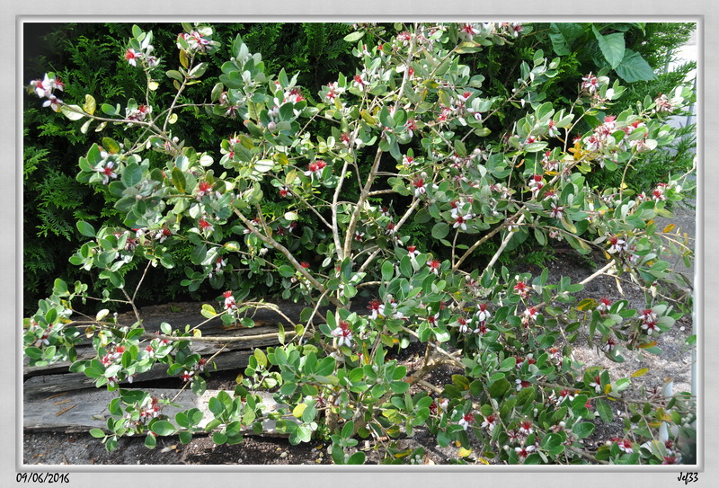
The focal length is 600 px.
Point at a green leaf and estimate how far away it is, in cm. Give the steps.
Location: (634, 67)
Opposite edges: (621, 62), (655, 76)
Size in the image = √((655 − 621)² + (76 − 62)²) = 37 px
True size ≈ 7.8 cm
Depth = focal length × true size ÷ size in the image = 600 × 7.8 ÷ 37 = 126.5 cm
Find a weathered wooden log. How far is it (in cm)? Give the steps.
Location: (198, 346)
Opposite edges: (22, 370), (365, 303)
Size in the image = √((365 − 22)² + (370 − 303)²) = 349 px
True size ≈ 73.8 cm
Depth = focal length × true size ÷ size in the image = 600 × 73.8 ÷ 349 = 126.9 cm
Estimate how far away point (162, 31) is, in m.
1.128
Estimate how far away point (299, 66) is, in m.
1.214
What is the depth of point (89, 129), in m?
1.142
